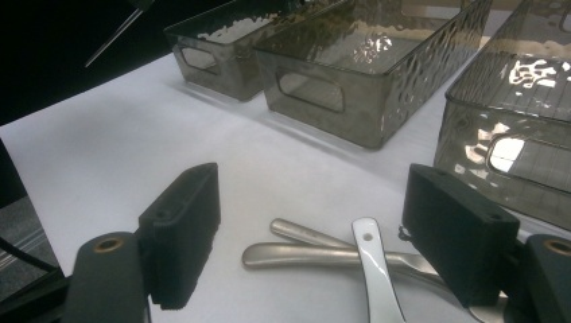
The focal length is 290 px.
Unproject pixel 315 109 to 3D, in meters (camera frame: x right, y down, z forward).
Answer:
(0.031, -0.052, 0.292)

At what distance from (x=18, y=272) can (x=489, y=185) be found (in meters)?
1.419

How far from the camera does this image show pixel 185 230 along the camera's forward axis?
0.068 m

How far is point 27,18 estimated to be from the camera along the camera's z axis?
628mm

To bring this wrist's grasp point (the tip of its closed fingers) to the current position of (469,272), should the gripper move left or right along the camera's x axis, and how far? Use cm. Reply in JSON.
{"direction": "right", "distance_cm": 3.8}

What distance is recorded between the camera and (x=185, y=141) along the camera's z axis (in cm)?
33.3

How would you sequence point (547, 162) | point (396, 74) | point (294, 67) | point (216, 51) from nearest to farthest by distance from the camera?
point (547, 162) < point (396, 74) < point (294, 67) < point (216, 51)

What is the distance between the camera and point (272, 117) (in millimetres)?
340

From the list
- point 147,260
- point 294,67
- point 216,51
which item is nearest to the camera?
point 147,260

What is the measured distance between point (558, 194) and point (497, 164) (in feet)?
0.112

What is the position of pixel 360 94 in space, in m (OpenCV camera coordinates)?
(0.061, -0.055, 0.239)

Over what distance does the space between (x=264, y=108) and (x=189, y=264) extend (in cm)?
30.1

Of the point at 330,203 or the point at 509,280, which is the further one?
the point at 330,203

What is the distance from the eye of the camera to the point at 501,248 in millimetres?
69

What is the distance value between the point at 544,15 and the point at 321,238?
359mm

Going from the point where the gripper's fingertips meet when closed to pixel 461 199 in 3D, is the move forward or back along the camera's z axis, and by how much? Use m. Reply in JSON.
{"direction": "back", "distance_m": 0.035}

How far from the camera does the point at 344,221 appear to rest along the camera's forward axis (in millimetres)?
221

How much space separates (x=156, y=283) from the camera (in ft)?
0.219

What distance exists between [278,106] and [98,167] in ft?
0.689

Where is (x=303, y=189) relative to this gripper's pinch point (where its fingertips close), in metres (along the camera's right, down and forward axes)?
(0.007, 0.017, 0.139)

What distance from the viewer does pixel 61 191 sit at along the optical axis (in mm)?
300

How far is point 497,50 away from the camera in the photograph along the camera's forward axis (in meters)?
0.270

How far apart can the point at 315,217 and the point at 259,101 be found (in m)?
0.196

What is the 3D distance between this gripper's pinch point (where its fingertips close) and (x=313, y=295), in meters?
0.105

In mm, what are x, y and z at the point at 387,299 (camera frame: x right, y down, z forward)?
(55, 75, 158)

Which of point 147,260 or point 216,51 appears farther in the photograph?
point 216,51

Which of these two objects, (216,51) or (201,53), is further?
(201,53)
